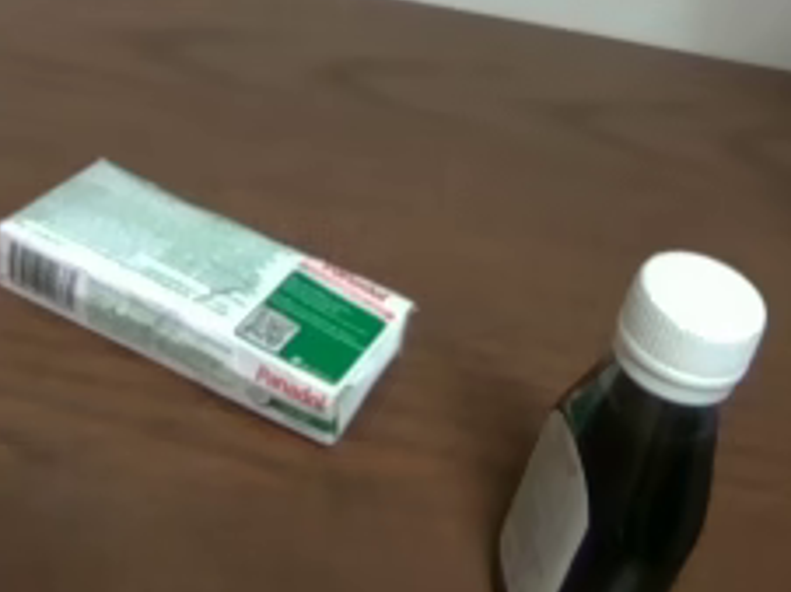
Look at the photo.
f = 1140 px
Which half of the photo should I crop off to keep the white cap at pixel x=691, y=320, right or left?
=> left
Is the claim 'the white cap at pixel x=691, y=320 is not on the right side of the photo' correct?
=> no
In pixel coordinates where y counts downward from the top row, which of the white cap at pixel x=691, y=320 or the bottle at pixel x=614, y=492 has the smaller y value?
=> the white cap
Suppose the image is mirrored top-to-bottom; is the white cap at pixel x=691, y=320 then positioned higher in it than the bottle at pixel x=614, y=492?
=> no
